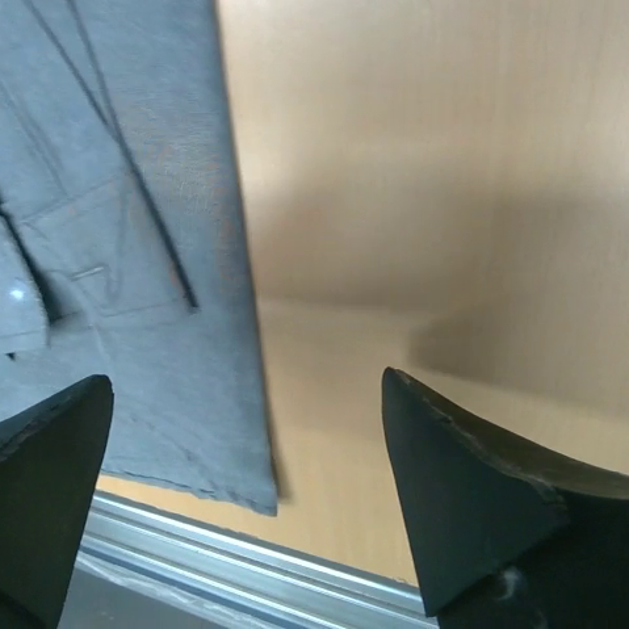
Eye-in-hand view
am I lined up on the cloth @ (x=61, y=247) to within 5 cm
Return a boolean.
false
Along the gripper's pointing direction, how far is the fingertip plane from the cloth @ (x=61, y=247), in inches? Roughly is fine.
2 in
